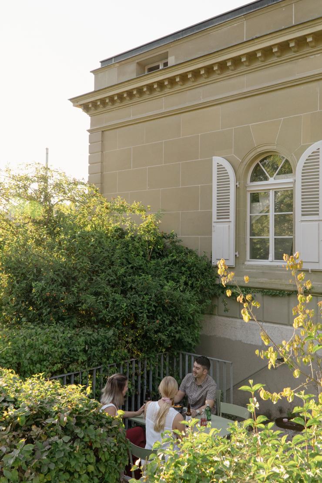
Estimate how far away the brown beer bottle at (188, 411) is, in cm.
640.6
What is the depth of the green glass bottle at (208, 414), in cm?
632.8
